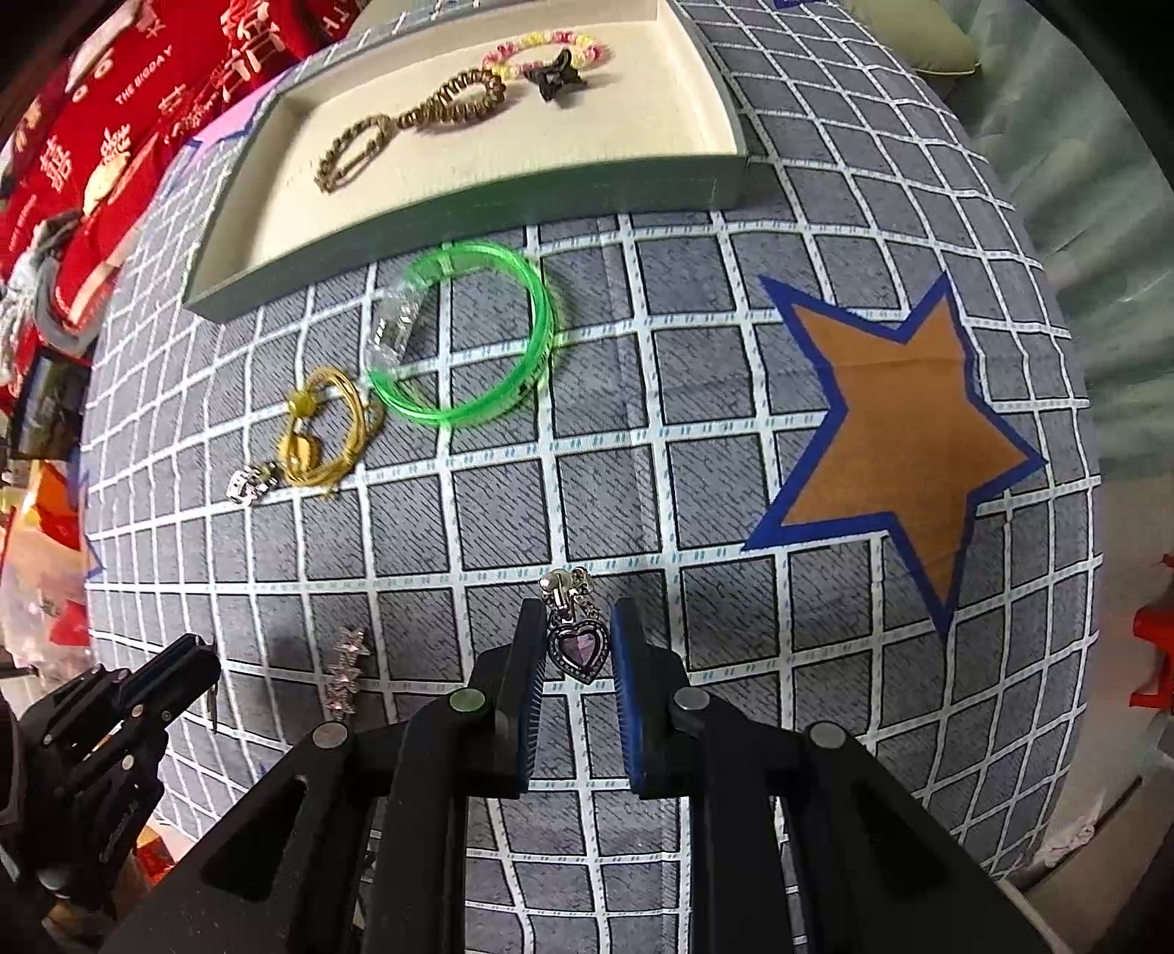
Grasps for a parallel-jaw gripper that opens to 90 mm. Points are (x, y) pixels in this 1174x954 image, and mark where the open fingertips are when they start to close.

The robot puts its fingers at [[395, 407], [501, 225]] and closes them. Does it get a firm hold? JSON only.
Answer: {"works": false, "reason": "blocked"}

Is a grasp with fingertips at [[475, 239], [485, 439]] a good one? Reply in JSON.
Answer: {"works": false, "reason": "blocked"}

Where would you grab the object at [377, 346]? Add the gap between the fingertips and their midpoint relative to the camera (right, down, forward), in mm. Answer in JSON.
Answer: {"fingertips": [[362, 351], [571, 310]], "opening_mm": 90, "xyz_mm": [-46, -67, 163]}

